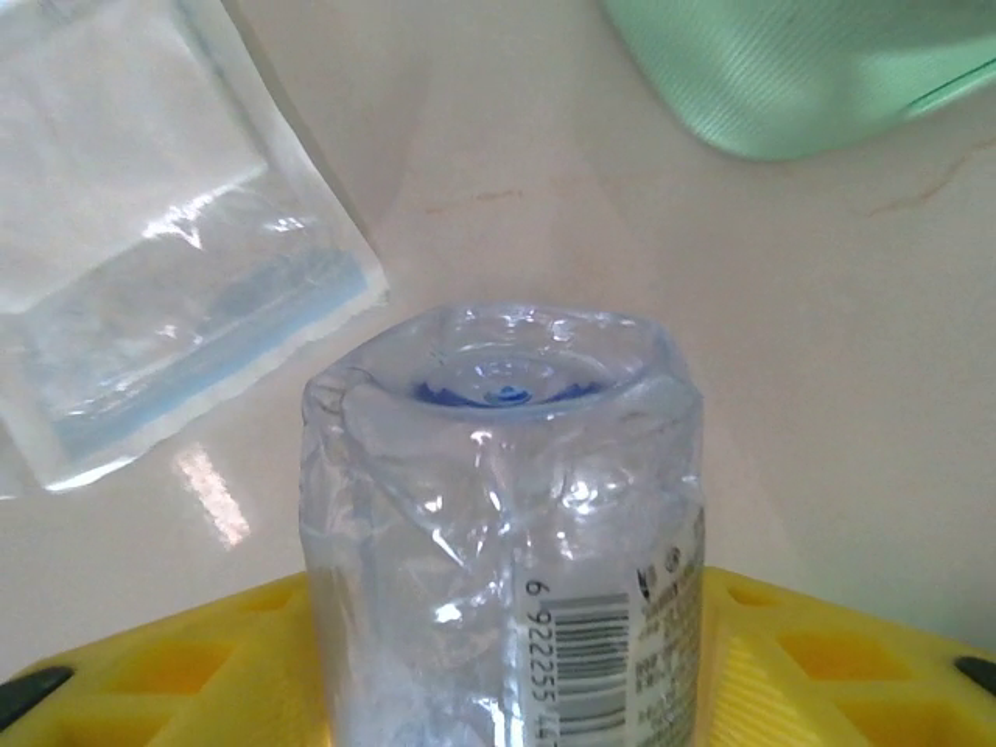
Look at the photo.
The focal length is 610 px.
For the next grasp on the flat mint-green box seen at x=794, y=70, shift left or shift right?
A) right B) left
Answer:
A
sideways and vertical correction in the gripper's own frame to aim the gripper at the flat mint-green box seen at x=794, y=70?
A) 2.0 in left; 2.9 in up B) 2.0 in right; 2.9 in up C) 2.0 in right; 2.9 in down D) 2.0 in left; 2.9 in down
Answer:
B
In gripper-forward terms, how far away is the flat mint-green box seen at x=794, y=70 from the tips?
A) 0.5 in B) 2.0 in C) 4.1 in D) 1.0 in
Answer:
B
